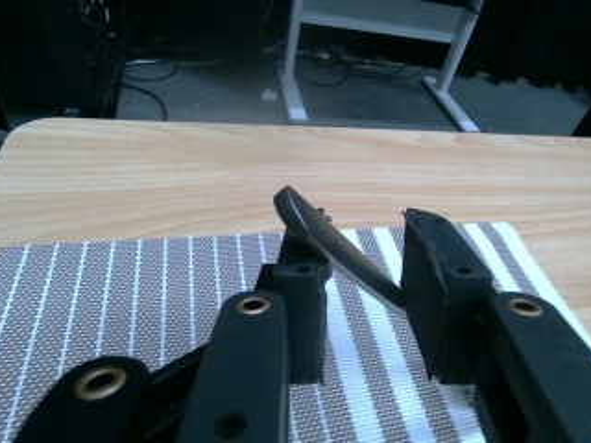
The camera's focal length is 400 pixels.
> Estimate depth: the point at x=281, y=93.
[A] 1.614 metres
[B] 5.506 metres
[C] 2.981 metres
[A]
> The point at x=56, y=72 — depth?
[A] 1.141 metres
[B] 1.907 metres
[A]
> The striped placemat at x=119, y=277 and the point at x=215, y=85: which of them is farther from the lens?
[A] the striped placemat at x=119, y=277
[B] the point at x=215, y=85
[B]
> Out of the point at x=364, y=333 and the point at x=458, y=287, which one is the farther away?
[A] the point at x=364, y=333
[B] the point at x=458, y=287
[A]
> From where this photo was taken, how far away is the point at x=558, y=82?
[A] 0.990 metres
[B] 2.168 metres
[B]
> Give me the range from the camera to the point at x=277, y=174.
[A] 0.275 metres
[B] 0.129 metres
[A]
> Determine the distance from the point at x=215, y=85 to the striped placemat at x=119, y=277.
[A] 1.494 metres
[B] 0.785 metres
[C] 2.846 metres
[A]
